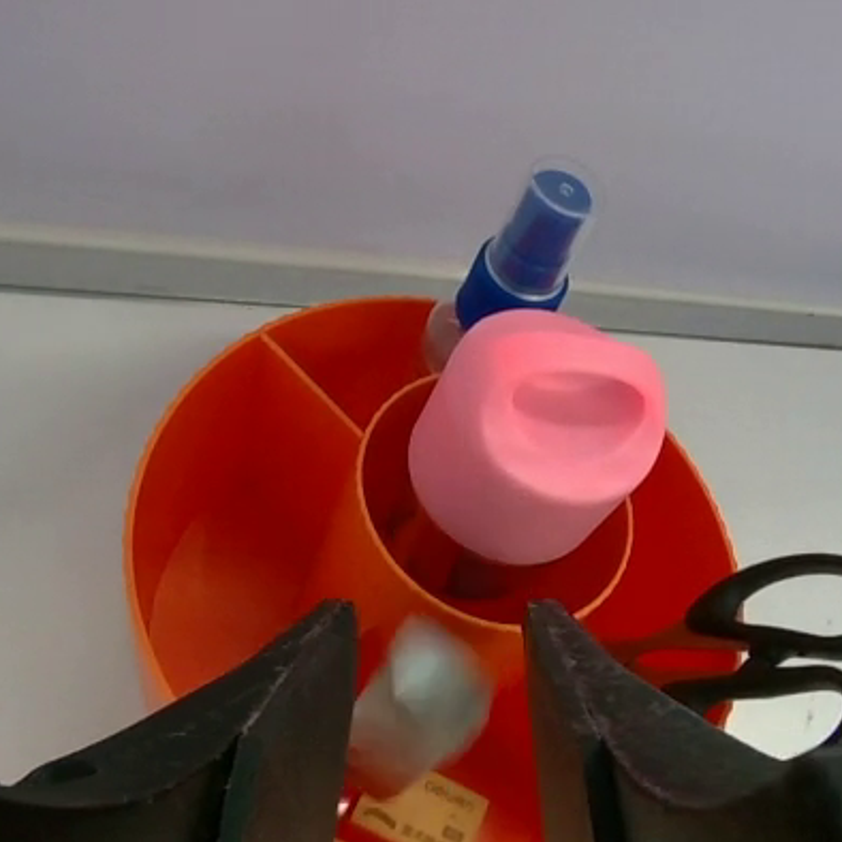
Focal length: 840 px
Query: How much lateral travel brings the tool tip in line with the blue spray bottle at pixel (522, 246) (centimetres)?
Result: 1.7 cm to the right.
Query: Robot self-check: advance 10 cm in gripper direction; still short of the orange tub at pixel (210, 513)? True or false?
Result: False.
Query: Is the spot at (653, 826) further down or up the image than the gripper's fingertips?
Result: The spot at (653, 826) is further down in the image.
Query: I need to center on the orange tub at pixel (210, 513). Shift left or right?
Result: Hmm, left.
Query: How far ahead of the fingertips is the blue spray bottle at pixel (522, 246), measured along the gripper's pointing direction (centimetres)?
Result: About 7.0 cm.
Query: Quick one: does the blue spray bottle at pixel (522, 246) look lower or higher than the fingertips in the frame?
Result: The blue spray bottle at pixel (522, 246) is higher in the frame.
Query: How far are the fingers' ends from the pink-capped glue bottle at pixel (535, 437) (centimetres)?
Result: 3.7 cm, roughly.
